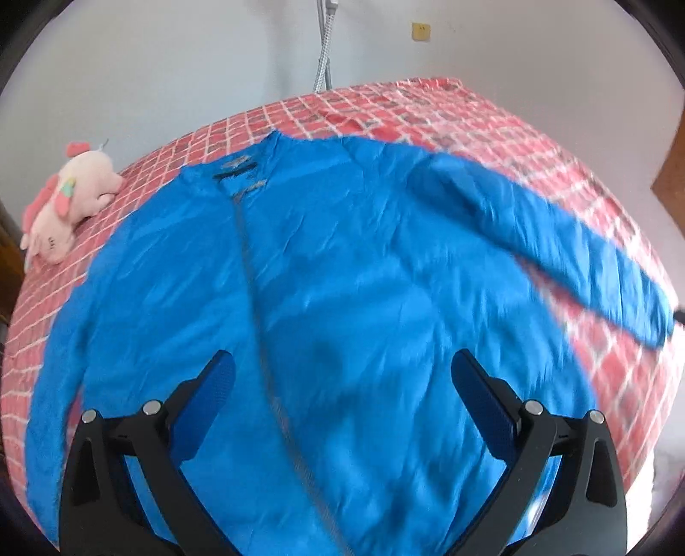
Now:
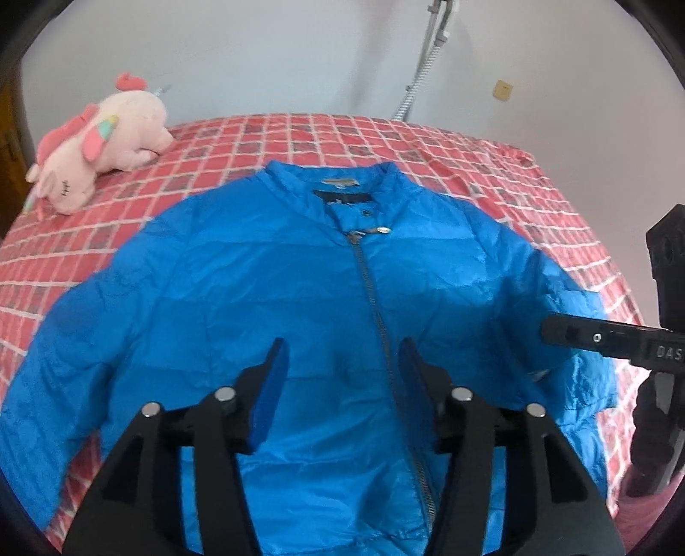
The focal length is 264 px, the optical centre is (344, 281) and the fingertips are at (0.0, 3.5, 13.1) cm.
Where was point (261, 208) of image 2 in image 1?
[173, 202]
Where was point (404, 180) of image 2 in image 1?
[286, 140]
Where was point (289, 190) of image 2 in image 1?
[190, 182]
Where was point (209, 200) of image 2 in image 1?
[141, 210]
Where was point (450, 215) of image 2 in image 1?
[326, 151]
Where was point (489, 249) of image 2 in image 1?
[368, 165]
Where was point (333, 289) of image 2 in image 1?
[215, 237]
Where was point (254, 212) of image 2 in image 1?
[167, 207]
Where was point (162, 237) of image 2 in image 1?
[113, 245]
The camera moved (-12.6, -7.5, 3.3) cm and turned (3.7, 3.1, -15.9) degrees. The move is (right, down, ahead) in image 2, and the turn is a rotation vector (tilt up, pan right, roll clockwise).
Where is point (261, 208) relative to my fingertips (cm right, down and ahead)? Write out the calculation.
Match in image 1: (173, 202)
Lens distortion: too large to triangulate
Estimated depth ≈ 25.3 cm
Right of the camera ≈ -8.5 cm
Down from the camera ≈ -7.5 cm
Offset = (right, down, depth) − fingertips = (-8.5, -7.5, 25.3) − (0.0, 3.5, 13.1) = (-8.5, -11.0, 12.2) cm
Between the fingers? no
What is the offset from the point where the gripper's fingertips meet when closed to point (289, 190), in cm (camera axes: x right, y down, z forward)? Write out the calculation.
Match in image 1: (190, 182)
Lens distortion: too large to triangulate
Estimated depth ≈ 27.3 cm
Right of the camera ≈ -6.0 cm
Down from the camera ≈ -10.0 cm
Offset = (right, down, depth) − fingertips = (-6.0, -10.0, 27.3) − (0.0, 3.5, 13.1) = (-6.0, -13.5, 14.2) cm
Between the fingers? no
